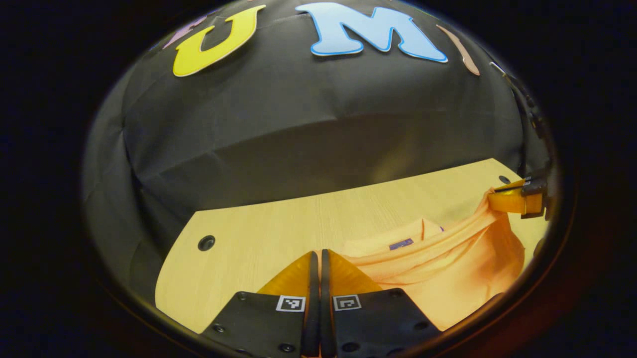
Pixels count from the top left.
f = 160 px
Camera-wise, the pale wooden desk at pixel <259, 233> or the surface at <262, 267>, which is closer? surface at <262, 267>
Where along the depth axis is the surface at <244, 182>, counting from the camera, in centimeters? 37.2
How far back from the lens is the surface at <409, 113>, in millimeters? 278
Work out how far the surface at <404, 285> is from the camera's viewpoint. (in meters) 0.147
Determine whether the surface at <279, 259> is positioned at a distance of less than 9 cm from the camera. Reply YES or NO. NO
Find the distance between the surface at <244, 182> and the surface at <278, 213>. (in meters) 0.128
